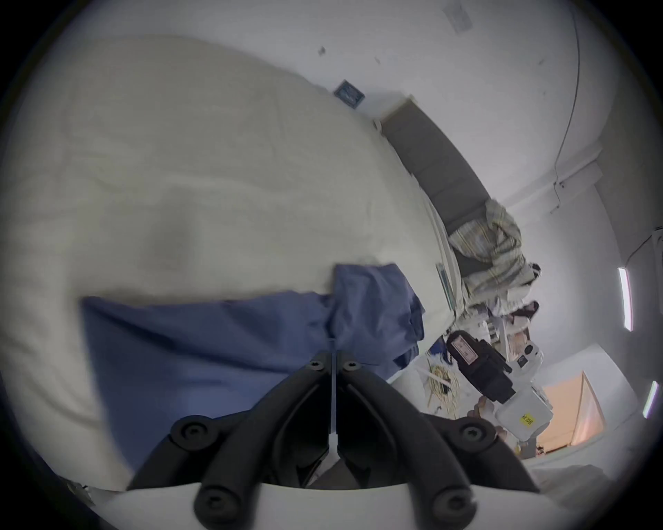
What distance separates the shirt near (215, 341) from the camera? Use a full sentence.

The depth of the shirt near (215, 341) is 0.134 metres.

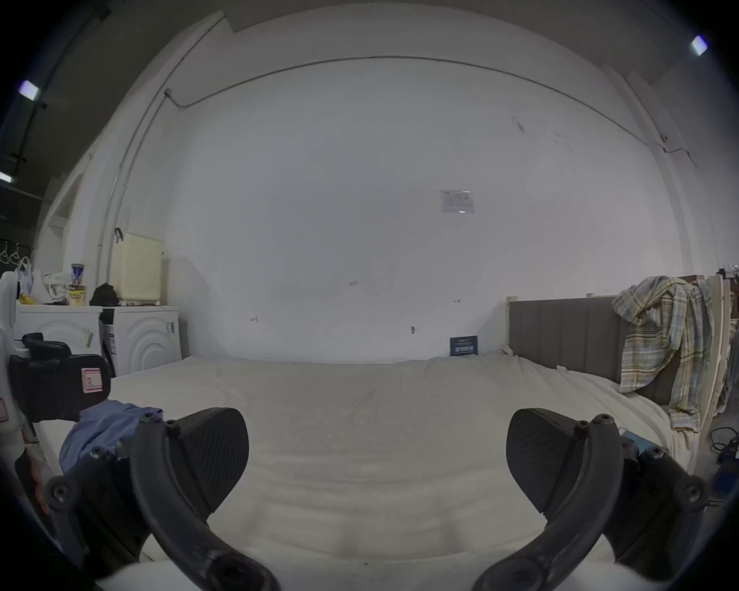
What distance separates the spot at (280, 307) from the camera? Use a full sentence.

The depth of the spot at (280, 307) is 1.350 metres.

